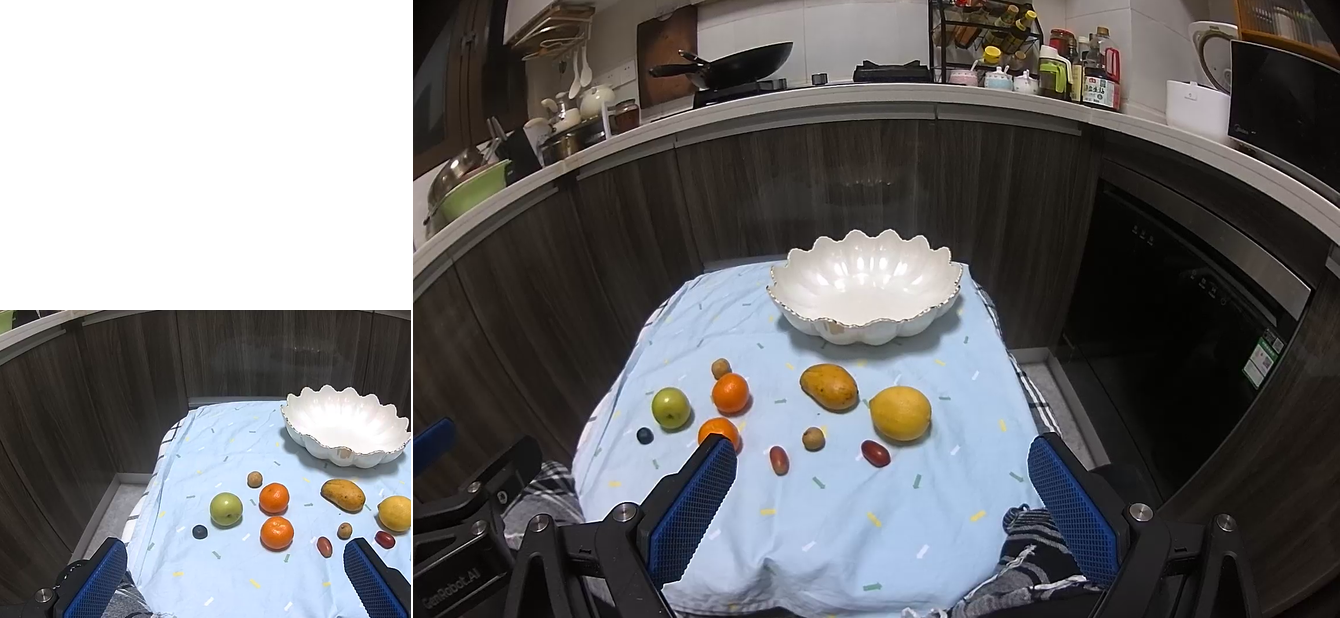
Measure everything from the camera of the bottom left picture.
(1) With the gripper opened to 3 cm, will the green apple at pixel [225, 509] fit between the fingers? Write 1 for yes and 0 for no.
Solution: 0
